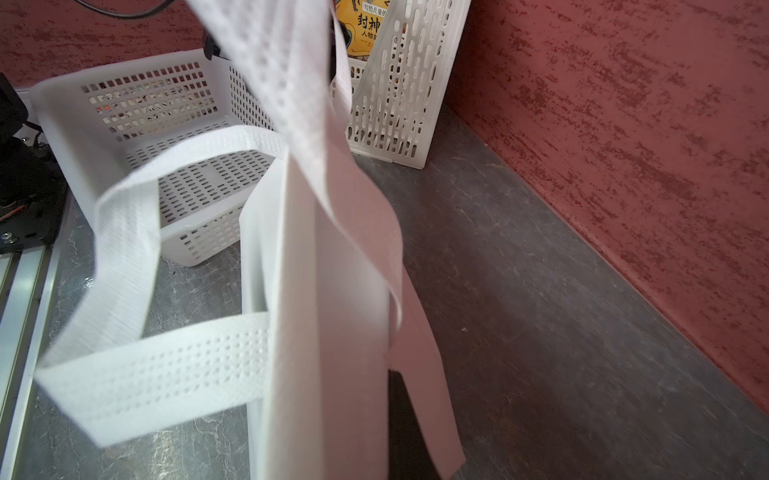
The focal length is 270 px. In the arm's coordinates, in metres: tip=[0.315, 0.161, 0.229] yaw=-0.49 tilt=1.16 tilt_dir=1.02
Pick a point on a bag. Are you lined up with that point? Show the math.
Bag: pixel (108, 377)
Going straight down, the gripper lands at: (349, 444)
Offset right in the picture ≈ -0.075 m
Offset up in the picture ≈ -0.005 m (measured in the arm's xy plane; from this camera angle, the point appears above the landing spot)
Picture right, in the arm's axes = (cos(yaw), sin(yaw)) = (cos(-0.49), sin(-0.49)) = (0.882, -0.471)
Picture up, in the arm's axes = (-sin(yaw), cos(yaw)) = (0.471, 0.882)
Move = offset right · picture right + offset up · picture up = -0.075 · (0.882, -0.471) + (-0.005) · (0.471, 0.882) = (-0.069, 0.031) m
Target = tip + move = (0.315, 0.161) + (-0.069, 0.031) = (0.246, 0.192) m
Length of the move = √((-0.069)² + 0.031²) = 0.076 m
Lined up (within 0.02 m)? 0.076 ≥ 0.02, so no
